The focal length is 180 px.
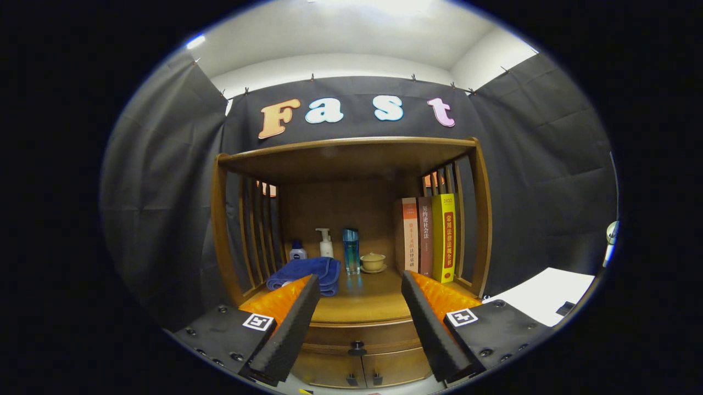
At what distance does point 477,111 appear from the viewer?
932 millimetres

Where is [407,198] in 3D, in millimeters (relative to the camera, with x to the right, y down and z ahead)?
(140, -19, 488)

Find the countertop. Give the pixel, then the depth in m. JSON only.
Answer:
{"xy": [364, 302], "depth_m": 0.366}

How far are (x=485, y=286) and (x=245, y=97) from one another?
5.622 ft

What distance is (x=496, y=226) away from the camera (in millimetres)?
853

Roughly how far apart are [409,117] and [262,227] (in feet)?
3.25

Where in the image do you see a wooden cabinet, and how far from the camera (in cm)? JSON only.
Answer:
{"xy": [351, 164], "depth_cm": 44.0}

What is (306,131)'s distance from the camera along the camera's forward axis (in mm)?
905

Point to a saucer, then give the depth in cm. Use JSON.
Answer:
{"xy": [379, 270], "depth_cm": 56.5}

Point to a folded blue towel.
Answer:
[307, 272]

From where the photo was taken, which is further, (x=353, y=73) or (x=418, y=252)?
(x=353, y=73)

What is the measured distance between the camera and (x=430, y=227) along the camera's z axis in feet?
1.57

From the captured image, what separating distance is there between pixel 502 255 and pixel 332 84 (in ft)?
5.63

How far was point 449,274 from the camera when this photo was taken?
15.88 inches

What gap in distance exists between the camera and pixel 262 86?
930 mm

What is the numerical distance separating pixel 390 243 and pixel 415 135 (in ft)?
2.27

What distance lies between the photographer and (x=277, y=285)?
1.266 ft

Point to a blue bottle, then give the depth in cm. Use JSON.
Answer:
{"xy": [351, 250], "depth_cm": 58.6}

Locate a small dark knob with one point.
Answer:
(356,347)

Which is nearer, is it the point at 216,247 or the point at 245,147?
the point at 216,247

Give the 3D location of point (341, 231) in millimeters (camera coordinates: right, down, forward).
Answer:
(-58, 112, 645)

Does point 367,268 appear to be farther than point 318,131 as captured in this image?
No

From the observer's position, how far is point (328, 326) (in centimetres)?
26.8
